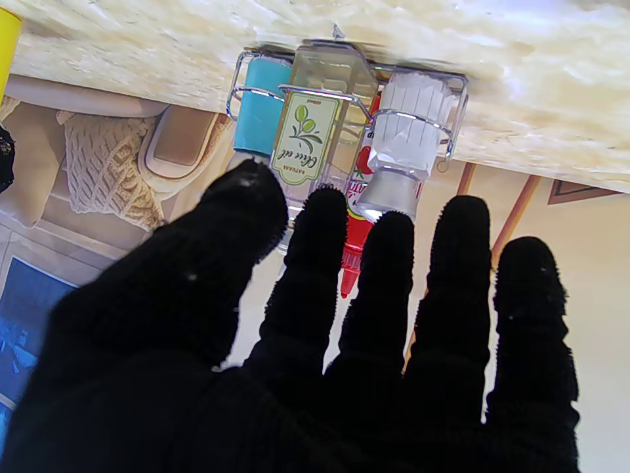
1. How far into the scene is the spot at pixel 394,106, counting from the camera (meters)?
0.209 meters
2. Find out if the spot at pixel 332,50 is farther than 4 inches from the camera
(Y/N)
Y
